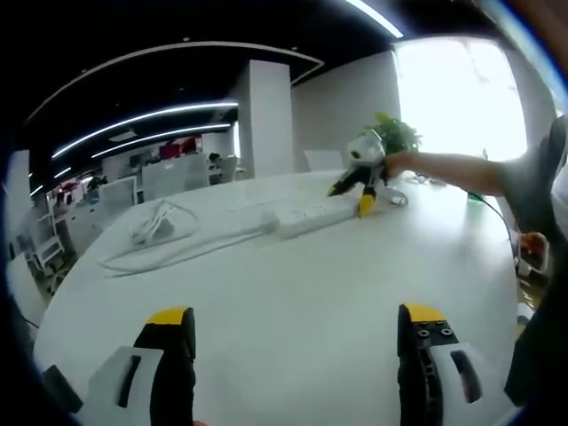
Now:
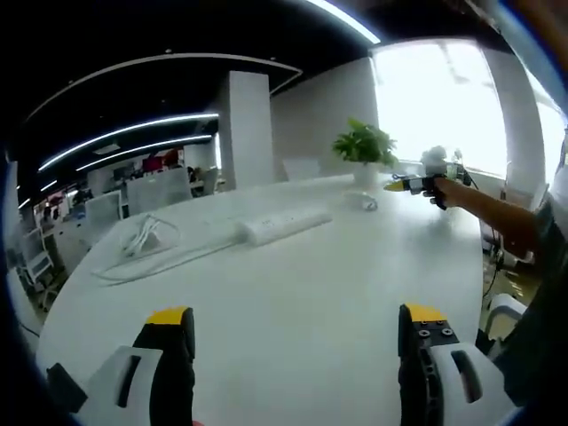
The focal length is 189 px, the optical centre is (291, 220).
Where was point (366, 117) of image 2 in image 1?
[388, 111]
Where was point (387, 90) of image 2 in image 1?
[410, 85]
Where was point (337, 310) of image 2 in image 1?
[381, 316]
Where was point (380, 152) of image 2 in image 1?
[407, 146]
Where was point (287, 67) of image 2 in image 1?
[309, 58]
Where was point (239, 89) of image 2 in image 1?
[259, 78]
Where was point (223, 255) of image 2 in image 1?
[246, 246]
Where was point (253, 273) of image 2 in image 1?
[282, 270]
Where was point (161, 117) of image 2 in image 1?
[178, 105]
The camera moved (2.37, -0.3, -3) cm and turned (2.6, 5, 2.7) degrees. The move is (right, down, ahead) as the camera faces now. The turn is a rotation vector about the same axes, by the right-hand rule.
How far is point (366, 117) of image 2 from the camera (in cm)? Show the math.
Same point in image 1: (388, 111)
Lens distortion: too large to triangulate
Depth ≈ 198.1 cm
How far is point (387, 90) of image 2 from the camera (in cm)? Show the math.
Same point in image 1: (410, 85)
Lens distortion: too large to triangulate
Depth ≈ 160.7 cm
